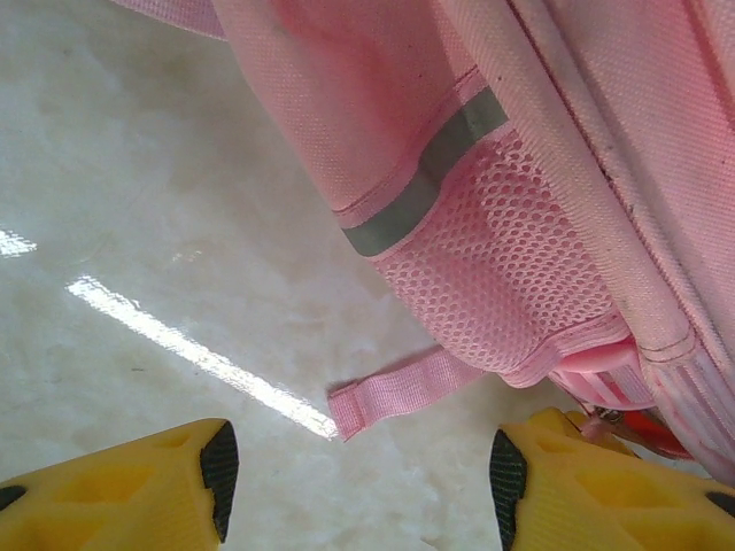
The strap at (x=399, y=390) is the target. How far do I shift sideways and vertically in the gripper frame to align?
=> right: 14 mm / down: 74 mm
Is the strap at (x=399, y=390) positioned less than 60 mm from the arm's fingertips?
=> no
